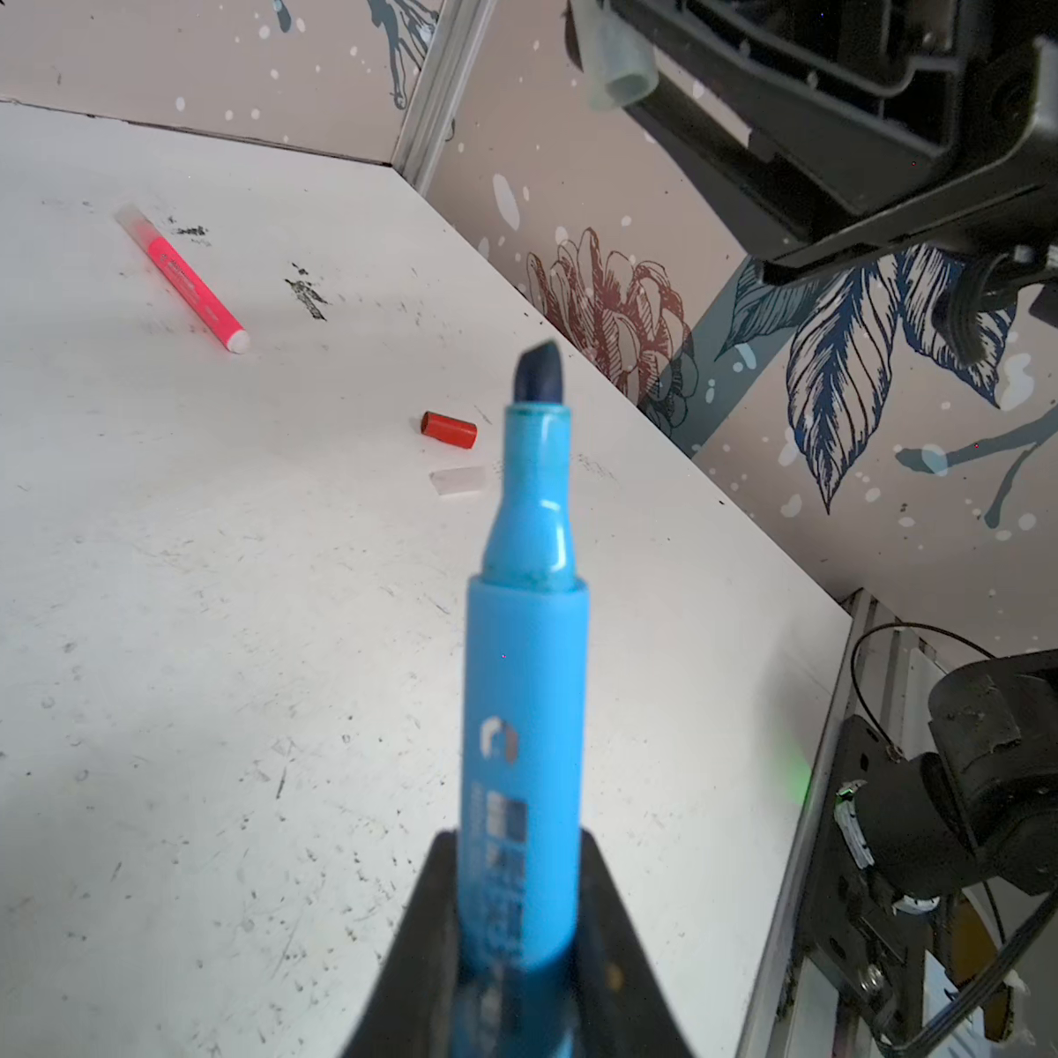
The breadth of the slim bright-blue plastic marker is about 1.3 cm.
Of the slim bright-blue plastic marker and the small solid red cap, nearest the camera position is the slim bright-blue plastic marker.
